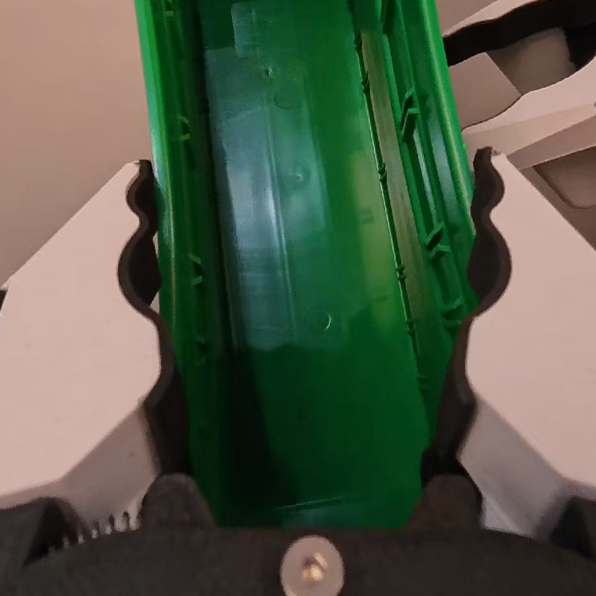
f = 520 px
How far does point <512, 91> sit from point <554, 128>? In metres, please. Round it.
0.21
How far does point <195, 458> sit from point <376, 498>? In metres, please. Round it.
0.09
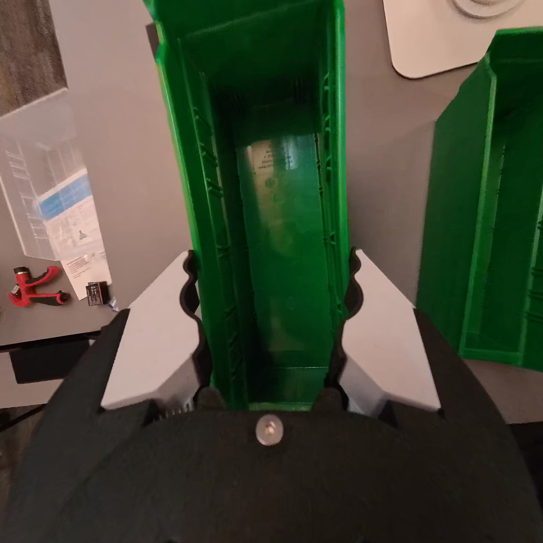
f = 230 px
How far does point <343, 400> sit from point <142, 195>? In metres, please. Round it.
0.38
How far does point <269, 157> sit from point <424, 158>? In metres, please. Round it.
0.22
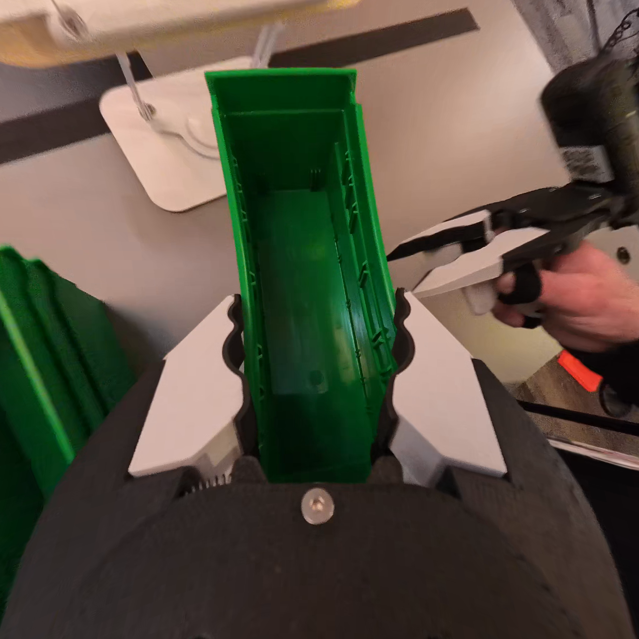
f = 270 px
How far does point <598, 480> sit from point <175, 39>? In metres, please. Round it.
0.50
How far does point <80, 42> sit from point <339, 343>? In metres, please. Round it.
0.27
